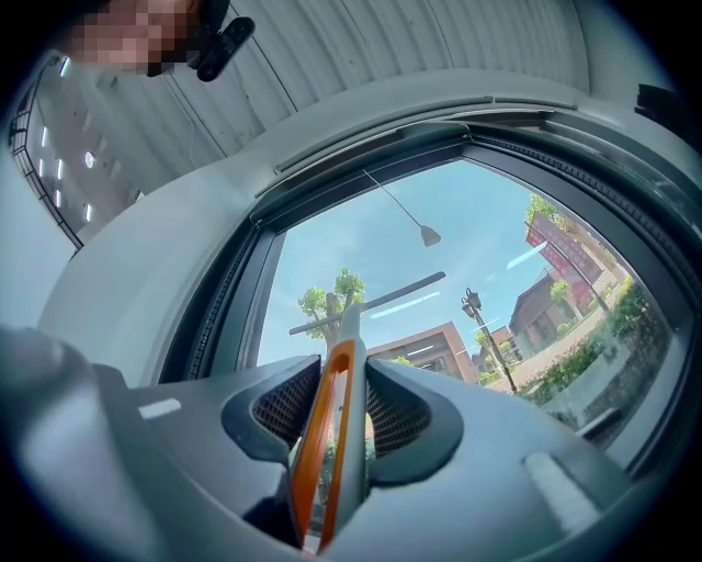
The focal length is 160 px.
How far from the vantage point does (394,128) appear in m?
0.498

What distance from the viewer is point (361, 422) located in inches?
2.45

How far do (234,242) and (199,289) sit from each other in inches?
7.83

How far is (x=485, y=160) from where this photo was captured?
1.175 feet

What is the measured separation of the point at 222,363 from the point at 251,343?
9.5 cm

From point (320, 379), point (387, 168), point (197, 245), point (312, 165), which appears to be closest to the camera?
point (320, 379)

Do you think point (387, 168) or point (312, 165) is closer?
point (387, 168)

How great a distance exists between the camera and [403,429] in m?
0.057

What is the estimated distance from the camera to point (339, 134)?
34.26 inches

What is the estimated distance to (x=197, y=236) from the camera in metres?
0.348

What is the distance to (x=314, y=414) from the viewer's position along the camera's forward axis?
0.238ft

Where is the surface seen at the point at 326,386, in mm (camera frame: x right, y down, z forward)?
(-12, 64, 88)

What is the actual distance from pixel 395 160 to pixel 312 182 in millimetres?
269

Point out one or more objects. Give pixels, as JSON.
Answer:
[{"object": "orange handle", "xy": [330, 429]}, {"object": "blade", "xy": [369, 305]}]

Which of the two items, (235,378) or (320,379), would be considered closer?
(235,378)

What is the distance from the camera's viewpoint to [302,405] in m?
0.081

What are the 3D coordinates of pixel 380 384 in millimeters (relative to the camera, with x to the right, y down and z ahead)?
(17, 55, 78)

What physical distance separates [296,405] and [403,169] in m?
0.604
